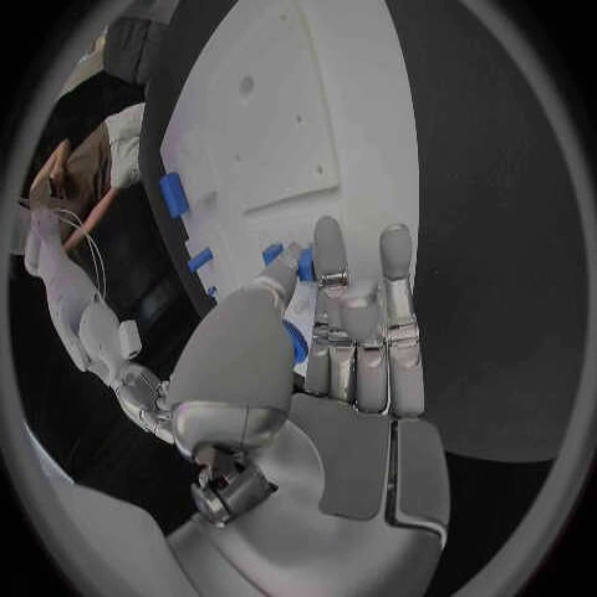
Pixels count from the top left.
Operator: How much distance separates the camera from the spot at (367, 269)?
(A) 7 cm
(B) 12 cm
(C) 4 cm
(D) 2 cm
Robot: (B) 12 cm
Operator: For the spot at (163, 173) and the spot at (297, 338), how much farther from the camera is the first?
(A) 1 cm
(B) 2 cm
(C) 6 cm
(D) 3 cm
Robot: (D) 3 cm
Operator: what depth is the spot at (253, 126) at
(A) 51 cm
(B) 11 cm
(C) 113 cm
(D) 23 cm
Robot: (B) 11 cm
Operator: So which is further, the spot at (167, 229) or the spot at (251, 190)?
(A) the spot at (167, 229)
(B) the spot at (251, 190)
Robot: (A) the spot at (167, 229)
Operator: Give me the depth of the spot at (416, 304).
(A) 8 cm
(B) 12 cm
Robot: (B) 12 cm
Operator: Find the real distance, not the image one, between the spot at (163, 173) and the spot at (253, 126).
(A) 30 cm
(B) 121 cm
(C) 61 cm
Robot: (A) 30 cm
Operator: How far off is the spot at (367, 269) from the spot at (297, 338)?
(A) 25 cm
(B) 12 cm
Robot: (B) 12 cm
